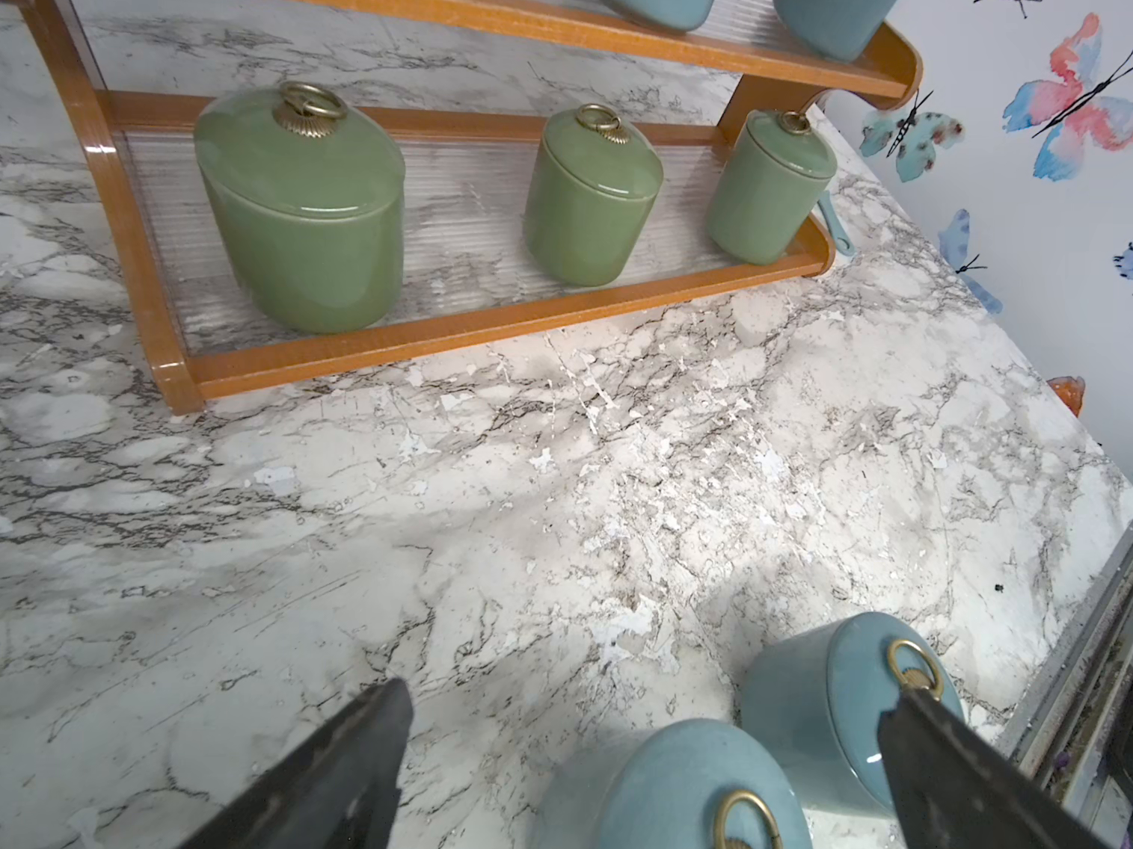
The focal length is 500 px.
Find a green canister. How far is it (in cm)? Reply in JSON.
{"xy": [781, 167], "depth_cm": 36.7}
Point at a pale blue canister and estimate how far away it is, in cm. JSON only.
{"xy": [666, 794], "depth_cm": 15.0}
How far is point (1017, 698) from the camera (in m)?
0.34
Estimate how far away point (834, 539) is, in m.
0.35
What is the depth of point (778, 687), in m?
0.24
